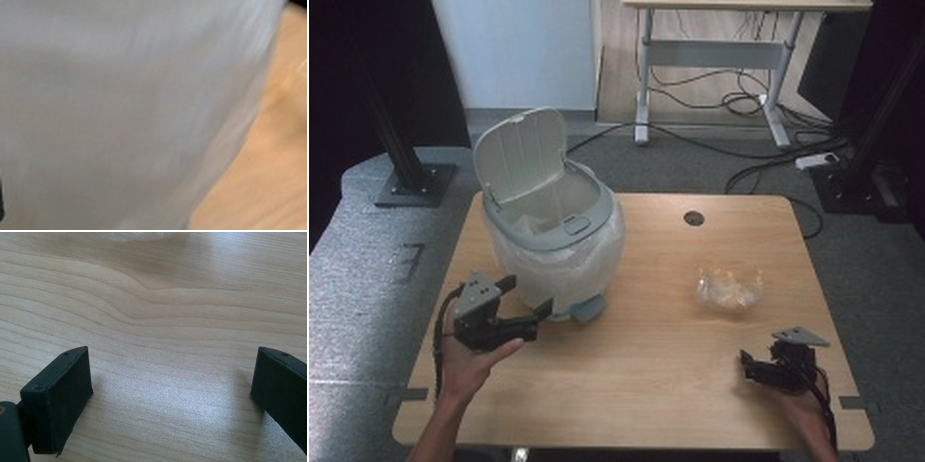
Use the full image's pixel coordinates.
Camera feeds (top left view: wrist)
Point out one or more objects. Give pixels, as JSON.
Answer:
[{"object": "bin", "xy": [12, 63]}]

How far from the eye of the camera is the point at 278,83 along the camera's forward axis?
0.511m

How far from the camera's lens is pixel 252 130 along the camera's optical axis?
1.419 ft

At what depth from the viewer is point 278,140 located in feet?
1.385

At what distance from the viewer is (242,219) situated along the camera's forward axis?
334mm

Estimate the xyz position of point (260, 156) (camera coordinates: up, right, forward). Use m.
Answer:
(-0.039, 0.099, 0.399)

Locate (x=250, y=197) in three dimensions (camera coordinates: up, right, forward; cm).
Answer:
(-6.9, 8.1, 35.5)

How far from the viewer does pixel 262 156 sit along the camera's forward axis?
39.9 cm

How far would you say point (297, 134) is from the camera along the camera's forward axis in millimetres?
433

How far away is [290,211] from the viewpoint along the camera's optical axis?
34.7 centimetres

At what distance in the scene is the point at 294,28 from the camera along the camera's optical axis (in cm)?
64.2
